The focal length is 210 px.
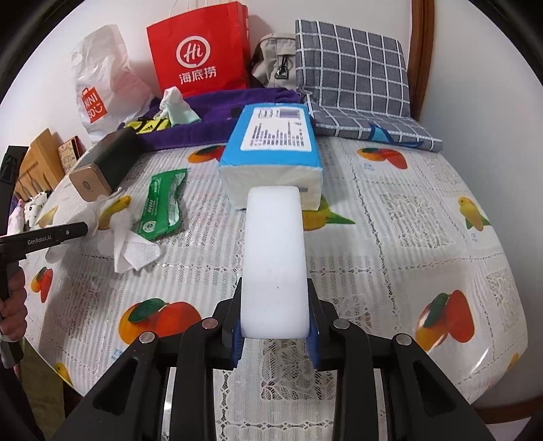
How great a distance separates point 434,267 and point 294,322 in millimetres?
164

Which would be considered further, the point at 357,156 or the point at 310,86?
the point at 310,86

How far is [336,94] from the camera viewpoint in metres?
0.352

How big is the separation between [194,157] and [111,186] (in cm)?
14.0

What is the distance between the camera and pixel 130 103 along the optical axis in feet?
1.171

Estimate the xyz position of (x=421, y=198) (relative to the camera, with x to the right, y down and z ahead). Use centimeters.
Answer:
(18.5, -4.1, 21.7)

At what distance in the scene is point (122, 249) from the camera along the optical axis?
0.544ft

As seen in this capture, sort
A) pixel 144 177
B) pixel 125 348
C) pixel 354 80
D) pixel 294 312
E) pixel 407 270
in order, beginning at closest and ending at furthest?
pixel 294 312, pixel 125 348, pixel 407 270, pixel 144 177, pixel 354 80

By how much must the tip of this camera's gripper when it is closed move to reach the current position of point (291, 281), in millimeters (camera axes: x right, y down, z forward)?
(6, -15, -41)

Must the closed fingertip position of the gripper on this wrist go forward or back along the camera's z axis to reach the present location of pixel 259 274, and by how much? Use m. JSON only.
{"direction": "back", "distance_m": 0.038}

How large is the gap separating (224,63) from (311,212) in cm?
42.2

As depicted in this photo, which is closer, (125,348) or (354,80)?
(125,348)

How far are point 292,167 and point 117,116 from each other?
0.518 meters

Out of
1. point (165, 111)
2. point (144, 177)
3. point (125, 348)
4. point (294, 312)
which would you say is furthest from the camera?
point (165, 111)

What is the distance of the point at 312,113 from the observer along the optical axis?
0.986 ft

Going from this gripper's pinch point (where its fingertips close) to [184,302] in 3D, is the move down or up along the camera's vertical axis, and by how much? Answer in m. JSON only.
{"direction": "down", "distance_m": 0.021}

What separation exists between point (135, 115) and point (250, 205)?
0.528 metres

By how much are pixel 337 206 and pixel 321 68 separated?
12.47 inches

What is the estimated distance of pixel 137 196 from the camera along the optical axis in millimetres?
238

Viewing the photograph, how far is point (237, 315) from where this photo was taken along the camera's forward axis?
8.1 cm

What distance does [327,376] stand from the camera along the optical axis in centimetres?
11.3

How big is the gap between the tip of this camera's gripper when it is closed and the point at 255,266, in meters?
0.043

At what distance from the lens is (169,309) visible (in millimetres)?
146

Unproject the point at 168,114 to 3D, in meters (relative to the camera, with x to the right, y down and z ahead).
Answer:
(-0.203, -0.221, 0.314)

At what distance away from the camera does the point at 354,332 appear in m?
0.068

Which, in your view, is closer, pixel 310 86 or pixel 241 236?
pixel 241 236

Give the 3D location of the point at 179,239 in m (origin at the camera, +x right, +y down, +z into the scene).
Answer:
(-0.093, 0.008, 0.189)
